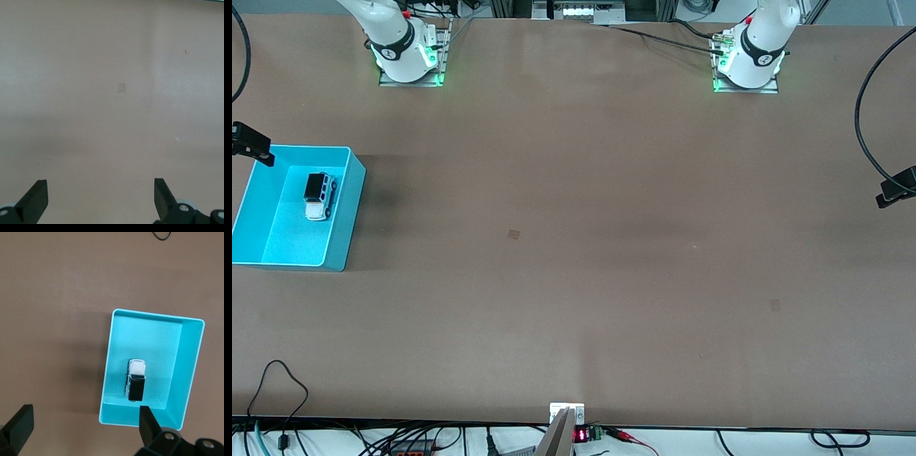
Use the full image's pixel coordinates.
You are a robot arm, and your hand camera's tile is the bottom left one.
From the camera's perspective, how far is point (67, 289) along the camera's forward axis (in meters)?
0.530

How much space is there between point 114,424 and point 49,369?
10.14 inches

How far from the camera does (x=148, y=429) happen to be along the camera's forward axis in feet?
0.399

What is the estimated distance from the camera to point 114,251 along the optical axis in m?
0.524

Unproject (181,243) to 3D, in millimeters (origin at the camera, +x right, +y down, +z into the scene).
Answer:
(202, -293, 537)

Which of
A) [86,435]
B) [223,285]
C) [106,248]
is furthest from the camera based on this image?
[86,435]

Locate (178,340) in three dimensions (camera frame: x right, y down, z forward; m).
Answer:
(0.208, -0.011, 0.582)

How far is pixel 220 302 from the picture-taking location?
0.575m

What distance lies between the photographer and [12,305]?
524 millimetres

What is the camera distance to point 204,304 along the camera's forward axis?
57.2 centimetres

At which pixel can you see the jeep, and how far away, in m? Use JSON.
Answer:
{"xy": [136, 379], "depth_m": 0.535}

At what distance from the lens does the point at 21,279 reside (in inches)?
20.22

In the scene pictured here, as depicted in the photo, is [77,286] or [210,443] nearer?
[210,443]

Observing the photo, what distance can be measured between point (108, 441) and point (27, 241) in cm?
68.5

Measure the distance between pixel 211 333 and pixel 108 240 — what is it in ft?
1.389

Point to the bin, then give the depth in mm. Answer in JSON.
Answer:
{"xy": [187, 372], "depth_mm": 519}

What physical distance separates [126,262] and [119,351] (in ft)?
0.876

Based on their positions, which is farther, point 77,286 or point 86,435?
point 86,435

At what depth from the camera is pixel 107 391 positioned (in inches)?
23.34
